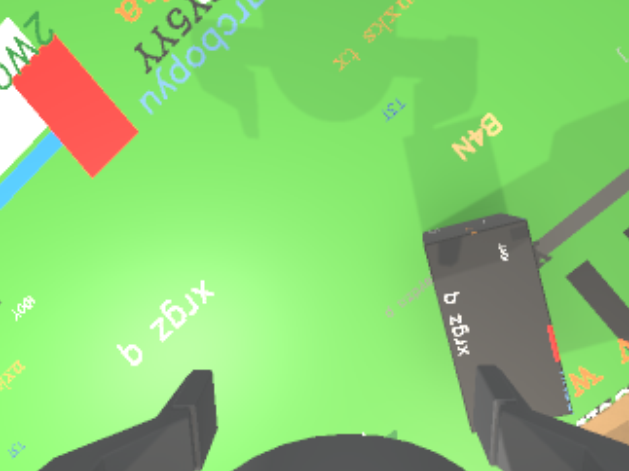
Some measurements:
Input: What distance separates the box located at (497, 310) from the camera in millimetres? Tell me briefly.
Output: 203 millimeters, roughly.
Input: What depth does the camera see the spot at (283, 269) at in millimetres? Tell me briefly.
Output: The spot at (283, 269) sits about 294 millimeters away.
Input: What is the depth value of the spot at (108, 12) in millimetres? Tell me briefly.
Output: Estimated at 304 millimeters.
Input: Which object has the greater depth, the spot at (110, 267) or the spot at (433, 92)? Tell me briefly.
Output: The spot at (110, 267) is the more distant one.
